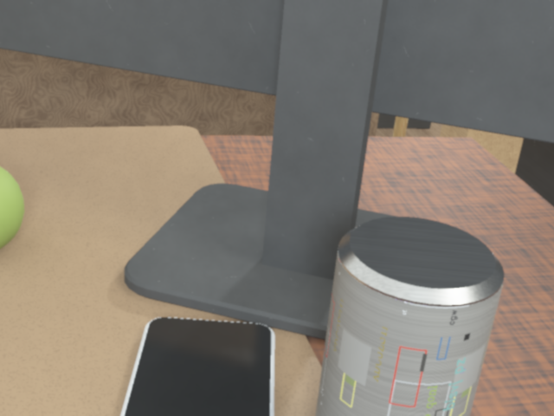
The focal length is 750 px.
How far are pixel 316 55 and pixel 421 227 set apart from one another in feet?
0.51

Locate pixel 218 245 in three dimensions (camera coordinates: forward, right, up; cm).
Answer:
(51.4, -4.0, -2.6)

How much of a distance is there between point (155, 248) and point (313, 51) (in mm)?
173

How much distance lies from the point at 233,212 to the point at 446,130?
139.8 cm

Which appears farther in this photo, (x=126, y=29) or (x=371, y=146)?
(x=371, y=146)

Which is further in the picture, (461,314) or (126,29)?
(126,29)

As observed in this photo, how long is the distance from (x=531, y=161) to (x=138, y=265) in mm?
502

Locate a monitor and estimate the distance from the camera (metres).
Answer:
(329, 107), 0.439 metres

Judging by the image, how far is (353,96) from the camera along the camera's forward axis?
43.2 cm

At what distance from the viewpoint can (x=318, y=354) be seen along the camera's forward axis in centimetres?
43.4

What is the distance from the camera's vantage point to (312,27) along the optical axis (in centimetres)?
42.3

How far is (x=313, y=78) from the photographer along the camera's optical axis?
43.4 centimetres

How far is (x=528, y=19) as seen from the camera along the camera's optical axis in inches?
16.29

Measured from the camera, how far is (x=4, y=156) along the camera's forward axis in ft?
2.11

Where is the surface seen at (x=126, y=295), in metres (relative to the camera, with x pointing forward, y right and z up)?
(0.468, -0.094, -0.054)

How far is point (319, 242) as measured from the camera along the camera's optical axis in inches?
18.79

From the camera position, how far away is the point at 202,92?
1.04 metres

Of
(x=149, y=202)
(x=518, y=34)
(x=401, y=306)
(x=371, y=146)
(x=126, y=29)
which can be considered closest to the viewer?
(x=401, y=306)
